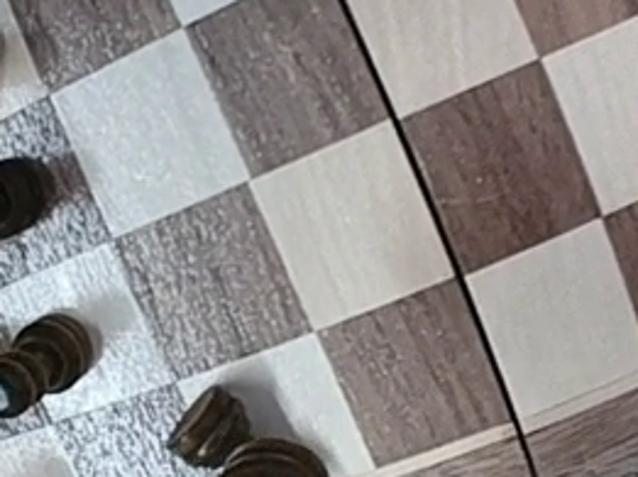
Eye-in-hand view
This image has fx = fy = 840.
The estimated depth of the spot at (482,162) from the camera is 5.8 inches.
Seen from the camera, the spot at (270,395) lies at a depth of 6.3 inches.
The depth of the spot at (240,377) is 6.3 inches.
